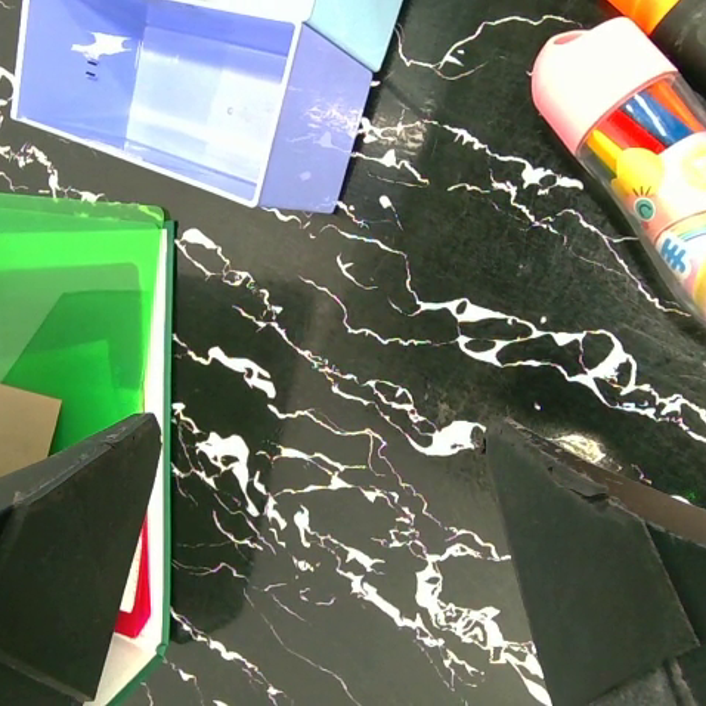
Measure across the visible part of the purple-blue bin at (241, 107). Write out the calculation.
Real size ≈ 17.9 cm
Edges: (17, 63), (356, 130)
Size in pixels = √((356 - 17)² + (130 - 63)²) = 346 px
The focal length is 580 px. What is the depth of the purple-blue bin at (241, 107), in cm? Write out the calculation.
Depth = focal length · real size / size in pixels = 580 · 17.9 / 346 = 30.0 cm
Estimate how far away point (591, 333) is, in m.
0.25
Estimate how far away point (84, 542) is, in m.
0.11
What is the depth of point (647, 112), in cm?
19.9
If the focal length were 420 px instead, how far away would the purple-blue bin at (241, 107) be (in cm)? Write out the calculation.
Depth = focal length · real size / size in pixels = 420 · 17.9 / 346 = 21.7 cm
